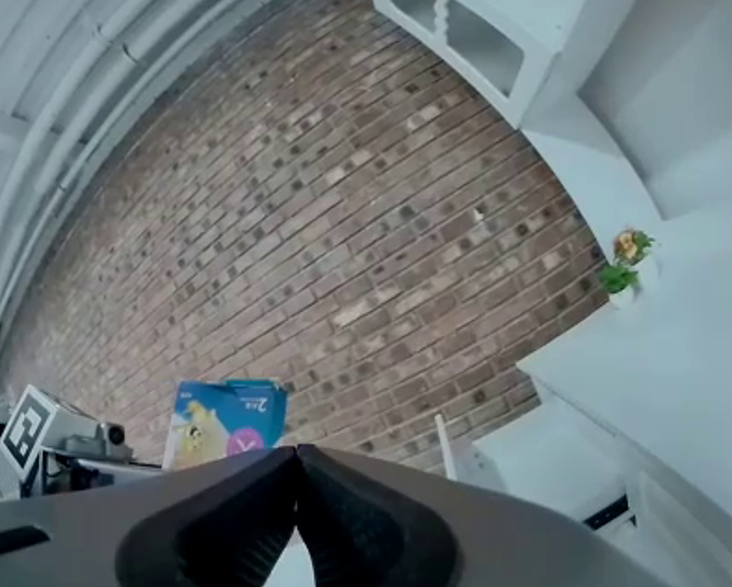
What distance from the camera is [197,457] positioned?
0.15 meters

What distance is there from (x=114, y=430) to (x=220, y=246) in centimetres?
89.4

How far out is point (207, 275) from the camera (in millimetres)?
951

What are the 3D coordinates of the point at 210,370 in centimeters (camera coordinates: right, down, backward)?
(-58.2, 29.7, -93.8)

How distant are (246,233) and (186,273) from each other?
1.029ft

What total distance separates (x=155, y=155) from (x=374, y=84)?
3.326 ft

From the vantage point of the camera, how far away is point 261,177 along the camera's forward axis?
93.3 cm

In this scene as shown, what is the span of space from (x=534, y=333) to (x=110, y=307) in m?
1.75

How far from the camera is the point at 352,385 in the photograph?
0.87 m

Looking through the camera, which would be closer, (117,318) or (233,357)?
(233,357)

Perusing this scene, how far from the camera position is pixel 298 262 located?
2.973 ft

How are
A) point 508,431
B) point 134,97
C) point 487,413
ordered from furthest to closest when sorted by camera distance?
point 134,97
point 487,413
point 508,431

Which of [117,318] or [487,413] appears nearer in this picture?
[487,413]

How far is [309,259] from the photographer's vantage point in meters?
0.90

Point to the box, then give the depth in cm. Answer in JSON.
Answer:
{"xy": [220, 418], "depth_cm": 16.4}

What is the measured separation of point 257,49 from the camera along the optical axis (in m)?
0.96

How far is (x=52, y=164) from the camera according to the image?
808mm

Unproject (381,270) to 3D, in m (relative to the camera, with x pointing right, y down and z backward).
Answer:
(0.049, -0.071, -0.872)
